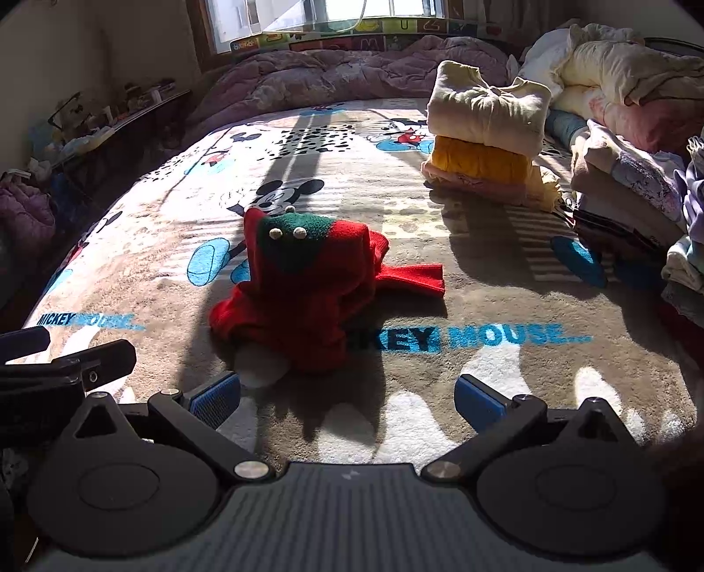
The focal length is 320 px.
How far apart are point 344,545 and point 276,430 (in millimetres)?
296

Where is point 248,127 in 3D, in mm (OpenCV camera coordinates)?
(-400, -684, 1160)

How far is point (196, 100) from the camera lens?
5.224ft

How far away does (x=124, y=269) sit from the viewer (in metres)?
0.541

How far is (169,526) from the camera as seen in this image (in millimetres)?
37

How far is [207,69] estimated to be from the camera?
4.928 ft

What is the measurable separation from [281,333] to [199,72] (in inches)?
78.84

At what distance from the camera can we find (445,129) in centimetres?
50.0

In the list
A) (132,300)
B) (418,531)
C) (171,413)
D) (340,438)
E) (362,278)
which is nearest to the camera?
(418,531)

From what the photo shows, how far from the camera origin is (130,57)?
1.364 m

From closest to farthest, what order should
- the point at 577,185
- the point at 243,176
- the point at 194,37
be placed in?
the point at 577,185 < the point at 243,176 < the point at 194,37

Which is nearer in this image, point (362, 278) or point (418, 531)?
point (418, 531)

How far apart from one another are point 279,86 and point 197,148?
1.760 feet

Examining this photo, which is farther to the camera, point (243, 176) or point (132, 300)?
point (243, 176)

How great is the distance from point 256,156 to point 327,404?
2.661 ft

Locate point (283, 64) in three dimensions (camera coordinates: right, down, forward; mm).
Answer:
(-331, -1200, 1357)

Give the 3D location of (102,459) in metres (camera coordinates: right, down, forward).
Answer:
(-0.051, 0.034, 0.048)

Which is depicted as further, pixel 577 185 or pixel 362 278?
pixel 577 185

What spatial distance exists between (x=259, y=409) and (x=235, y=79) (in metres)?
1.732

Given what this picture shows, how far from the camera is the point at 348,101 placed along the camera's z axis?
1295 mm

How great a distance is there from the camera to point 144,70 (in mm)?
1448

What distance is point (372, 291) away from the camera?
0.365 meters

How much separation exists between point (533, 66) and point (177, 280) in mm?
1314
